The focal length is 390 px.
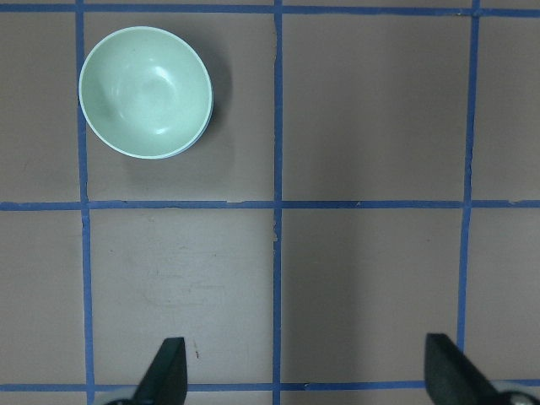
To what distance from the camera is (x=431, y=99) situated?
491mm

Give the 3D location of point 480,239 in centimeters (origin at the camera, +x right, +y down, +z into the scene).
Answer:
(26.9, 4.5, 50.6)

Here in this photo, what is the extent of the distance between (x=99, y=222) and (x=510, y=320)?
548 mm

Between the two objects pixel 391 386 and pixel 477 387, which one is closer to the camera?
pixel 477 387

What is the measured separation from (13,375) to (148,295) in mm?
206

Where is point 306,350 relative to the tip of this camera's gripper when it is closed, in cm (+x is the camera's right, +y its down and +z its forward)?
(3.3, 13.4, 35.1)

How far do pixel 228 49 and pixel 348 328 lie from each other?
0.39 meters

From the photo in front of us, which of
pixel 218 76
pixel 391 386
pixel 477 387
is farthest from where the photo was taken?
pixel 391 386

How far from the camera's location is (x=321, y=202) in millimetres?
498

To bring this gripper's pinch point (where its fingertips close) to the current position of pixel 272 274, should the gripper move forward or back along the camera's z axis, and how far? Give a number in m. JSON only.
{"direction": "forward", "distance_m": 0.343}

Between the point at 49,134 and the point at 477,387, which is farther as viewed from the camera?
the point at 49,134

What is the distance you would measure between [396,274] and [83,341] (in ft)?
1.36

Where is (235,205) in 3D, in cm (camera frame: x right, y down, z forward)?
(-4.6, 0.2, 49.6)

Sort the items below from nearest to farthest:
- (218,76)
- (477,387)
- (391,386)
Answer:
(477,387)
(218,76)
(391,386)

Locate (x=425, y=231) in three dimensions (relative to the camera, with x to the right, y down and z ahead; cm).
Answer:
(19.7, 3.5, 50.3)

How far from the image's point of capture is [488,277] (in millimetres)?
510

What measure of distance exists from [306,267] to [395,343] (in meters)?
0.16

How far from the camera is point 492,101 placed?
49.3cm

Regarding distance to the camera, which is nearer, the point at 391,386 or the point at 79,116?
the point at 79,116

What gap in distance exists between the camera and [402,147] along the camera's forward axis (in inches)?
19.46

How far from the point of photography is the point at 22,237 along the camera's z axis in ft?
1.62

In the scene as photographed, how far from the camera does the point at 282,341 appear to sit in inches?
20.07

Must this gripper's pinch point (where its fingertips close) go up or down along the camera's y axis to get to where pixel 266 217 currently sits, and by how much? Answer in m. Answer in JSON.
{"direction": "up", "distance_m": 0.041}

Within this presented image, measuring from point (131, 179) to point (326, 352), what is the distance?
335 millimetres

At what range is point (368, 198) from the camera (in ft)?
1.64

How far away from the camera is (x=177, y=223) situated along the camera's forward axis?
49.6 centimetres

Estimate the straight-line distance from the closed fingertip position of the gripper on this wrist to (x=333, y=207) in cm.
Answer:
34.8
